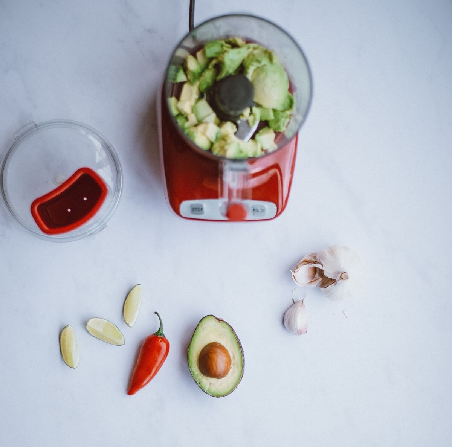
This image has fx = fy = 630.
The range from the camera to the red chili pepper is 72.8cm.
In camera coordinates, the halved avocado has a depth of 73.4cm.
The distance from the camera to the lime wedge at <69, 347> comes out to 73.8cm.
In this image, the depth of the red food processor is roughly 65.0cm.
In the real scene, the lime wedge at <69, 347> and the halved avocado at <213, 337> are separated by 17.0cm, point to point.
The spot at <323, 221> has a depth from the camera of 74.9cm.
